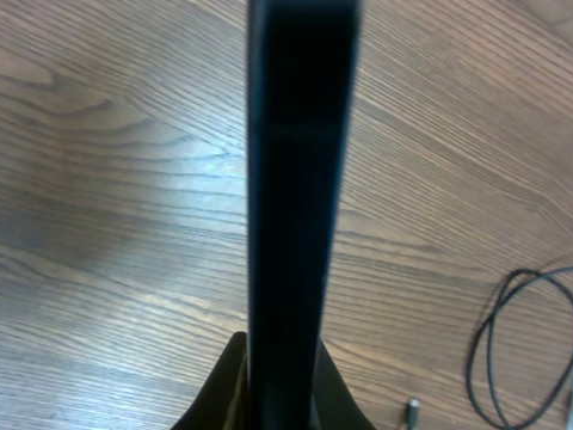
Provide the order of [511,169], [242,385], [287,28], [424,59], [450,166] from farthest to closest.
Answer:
[511,169] → [450,166] → [424,59] → [242,385] → [287,28]

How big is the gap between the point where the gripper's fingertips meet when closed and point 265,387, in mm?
33

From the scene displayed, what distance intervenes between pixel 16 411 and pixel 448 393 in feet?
1.374

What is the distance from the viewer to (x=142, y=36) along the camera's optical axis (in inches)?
10.68

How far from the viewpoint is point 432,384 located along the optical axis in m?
0.429

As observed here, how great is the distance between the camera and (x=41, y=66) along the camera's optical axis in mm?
250

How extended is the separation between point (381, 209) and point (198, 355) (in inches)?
8.25

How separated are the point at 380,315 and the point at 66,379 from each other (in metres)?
0.281

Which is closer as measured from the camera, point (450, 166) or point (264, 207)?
point (264, 207)

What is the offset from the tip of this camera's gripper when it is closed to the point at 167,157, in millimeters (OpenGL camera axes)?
(-83, 78, -195)

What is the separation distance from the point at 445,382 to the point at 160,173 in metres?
0.377

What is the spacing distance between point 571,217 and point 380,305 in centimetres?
27.1

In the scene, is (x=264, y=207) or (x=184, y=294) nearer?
(x=264, y=207)

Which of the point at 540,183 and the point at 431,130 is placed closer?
the point at 431,130

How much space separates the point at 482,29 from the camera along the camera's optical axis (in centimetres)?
38.4

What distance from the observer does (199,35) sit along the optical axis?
286 mm

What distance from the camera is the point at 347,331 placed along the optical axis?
37.6 cm

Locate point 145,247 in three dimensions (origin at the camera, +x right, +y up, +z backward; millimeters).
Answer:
(-109, -25, -293)

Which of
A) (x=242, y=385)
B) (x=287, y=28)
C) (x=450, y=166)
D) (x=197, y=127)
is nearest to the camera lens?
(x=287, y=28)

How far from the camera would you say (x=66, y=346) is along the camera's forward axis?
28.1cm

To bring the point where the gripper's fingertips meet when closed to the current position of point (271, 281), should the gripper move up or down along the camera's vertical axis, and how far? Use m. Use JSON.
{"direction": "up", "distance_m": 0.025}

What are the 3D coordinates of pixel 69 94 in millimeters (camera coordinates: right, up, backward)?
(-151, 83, -259)

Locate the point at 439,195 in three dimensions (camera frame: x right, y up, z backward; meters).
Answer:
(0.151, 0.020, -0.394)

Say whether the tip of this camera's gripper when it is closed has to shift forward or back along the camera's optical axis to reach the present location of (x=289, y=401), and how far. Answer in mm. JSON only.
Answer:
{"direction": "back", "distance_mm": 32}

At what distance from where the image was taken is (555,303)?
1.592ft

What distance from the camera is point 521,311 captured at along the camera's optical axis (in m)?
0.464

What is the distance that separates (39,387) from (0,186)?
152 mm
